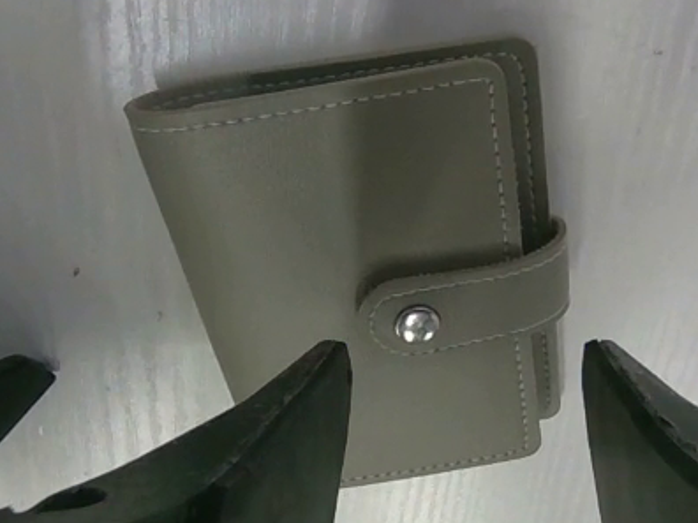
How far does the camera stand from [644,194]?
0.554ft

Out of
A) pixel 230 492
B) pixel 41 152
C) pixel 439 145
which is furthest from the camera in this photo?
pixel 41 152

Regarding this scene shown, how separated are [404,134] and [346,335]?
48mm

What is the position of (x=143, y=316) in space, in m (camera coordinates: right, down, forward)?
(-0.047, 0.013, 0.191)

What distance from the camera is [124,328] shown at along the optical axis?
193mm

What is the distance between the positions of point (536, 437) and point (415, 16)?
105mm

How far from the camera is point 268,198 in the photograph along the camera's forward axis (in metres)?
0.155

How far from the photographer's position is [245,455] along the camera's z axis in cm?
9.1

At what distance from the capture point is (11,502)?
0.225m

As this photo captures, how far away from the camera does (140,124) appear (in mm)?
150

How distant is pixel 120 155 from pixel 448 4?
0.075 meters

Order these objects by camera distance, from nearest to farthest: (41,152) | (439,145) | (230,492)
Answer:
(230,492) → (439,145) → (41,152)

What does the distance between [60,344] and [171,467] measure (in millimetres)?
118

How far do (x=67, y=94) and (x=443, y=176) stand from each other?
7.7 cm

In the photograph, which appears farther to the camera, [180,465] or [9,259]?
[9,259]

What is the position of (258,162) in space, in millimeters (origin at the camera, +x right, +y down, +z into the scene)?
(-17, -19, 152)

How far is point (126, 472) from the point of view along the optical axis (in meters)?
0.089

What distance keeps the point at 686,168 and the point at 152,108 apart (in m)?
0.114

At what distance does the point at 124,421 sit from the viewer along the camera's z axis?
0.209 m

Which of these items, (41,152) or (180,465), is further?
(41,152)

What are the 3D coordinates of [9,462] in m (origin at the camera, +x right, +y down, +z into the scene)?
(-0.088, 0.053, 0.217)

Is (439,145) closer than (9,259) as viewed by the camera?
Yes

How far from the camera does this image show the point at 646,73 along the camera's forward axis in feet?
0.506
